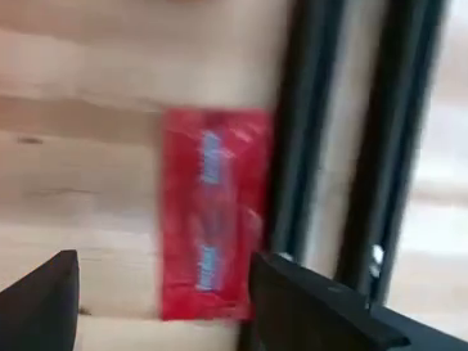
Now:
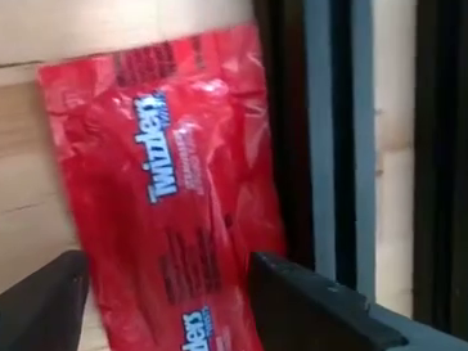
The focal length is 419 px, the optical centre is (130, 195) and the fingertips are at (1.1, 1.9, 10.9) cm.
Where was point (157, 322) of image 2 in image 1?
[189, 245]
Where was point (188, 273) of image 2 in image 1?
[210, 225]
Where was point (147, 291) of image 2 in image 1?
[188, 228]
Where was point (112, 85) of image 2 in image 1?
[197, 124]
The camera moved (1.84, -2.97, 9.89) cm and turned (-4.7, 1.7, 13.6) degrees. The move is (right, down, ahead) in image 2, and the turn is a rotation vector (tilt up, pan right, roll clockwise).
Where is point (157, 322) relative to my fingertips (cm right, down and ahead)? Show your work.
Same point in image 1: (189, 245)
Lens distortion: small
Corrected for the turn = (189, 245) rotated by (4.7, -1.7, -13.6) degrees = (182, 197)
Parallax in y = 197 - 322 = -125 px
Pixels from centre = 197 - 195 = 2 px
Depth = (focal length * move down - pixels from centre * move ahead) / parallax = (419 * (-2.97) - 2 * 9.89) / (-125) = (-1244.43 - 19.78) / (-125) = -1264.21 / (-125) = 10.1 cm
Right of the camera = (x - centre x) * depth / focal length = (157 - 130) * 10.1 / 419 = 0.7 cm
Down from the camera = (y - centre y) * depth / focal length = (322 - 195) * 10.1 / 419 = 3.1 cm
Offset = (right, down, depth) - fingertips = (0.7, 3.1, 10.1) - (1.1, 1.9, 10.9) = (-0.4, 1.2, -0.8) cm
Would closing now pinch that exact spot? yes
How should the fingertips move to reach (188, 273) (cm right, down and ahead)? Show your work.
Same point in image 1: (210, 225)
Lens distortion: small
Corrected for the turn = (210, 225) rotated by (4.7, -1.7, -13.6) degrees = (198, 173)
Parallax in y = 173 - 273 = -100 px
Pixels from centre = 173 - 195 = -22 px
Depth = (focal length * move down - pixels from centre * move ahead) / parallax = (419 * (-2.97) - (-22) * 9.89) / (-100) = (-1244.43 - (-217.58)) / (-100) = -1026.85 / (-100) = 10.3 cm
Right of the camera = (x - centre x) * depth / focal length = (188 - 130) * 10.3 / 419 = 1.4 cm
Down from the camera = (y - centre y) * depth / focal length = (273 - 195) * 10.3 / 419 = 1.9 cm
Offset = (right, down, depth) - fingertips = (1.4, 1.9, 10.3) - (1.1, 1.9, 10.9) = (0.3, 0.0, -0.6) cm
Would closing now pinch that exact spot? yes
